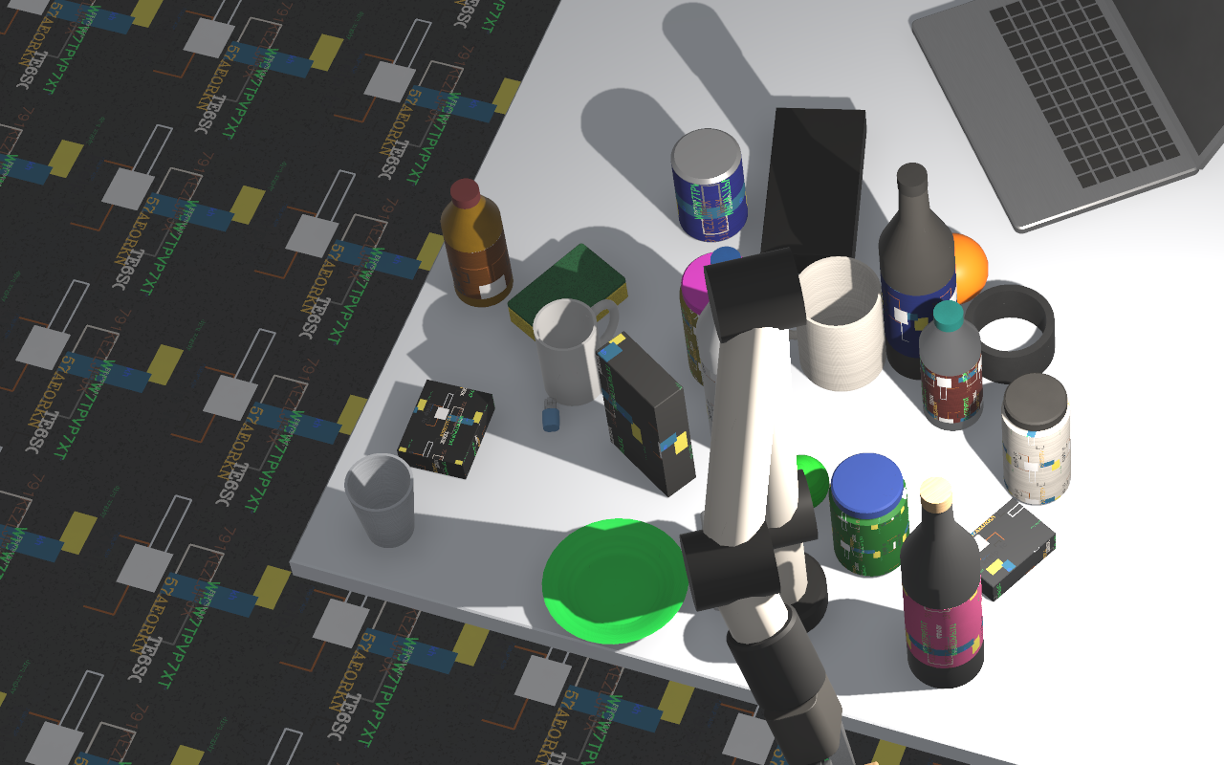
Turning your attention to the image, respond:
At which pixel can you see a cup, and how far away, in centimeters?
[382,498], 432.1 centimeters

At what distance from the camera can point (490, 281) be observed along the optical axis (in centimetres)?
443.6

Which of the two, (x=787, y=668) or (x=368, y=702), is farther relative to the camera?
(x=368, y=702)

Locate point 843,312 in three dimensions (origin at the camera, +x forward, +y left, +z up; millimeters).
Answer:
(4398, -241, 73)

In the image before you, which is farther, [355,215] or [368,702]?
[355,215]

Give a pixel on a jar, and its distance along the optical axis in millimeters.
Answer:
(1036, 438), 4160 millimeters

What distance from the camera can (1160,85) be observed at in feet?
14.84

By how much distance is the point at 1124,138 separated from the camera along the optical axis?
4500 millimetres

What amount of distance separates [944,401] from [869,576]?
199 mm

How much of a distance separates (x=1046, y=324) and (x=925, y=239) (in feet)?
0.69

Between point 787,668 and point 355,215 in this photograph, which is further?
point 355,215

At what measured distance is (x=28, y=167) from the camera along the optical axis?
18.641 ft

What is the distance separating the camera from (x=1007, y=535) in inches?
165.89

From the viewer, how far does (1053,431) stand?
13.645 ft

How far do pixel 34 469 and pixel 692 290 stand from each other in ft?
4.61

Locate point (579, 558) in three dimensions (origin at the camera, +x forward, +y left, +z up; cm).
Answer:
(427.0, 3.2, -17.8)

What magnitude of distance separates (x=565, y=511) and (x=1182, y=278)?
0.69 metres

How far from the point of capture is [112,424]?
5.43 metres

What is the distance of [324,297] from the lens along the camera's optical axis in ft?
18.08
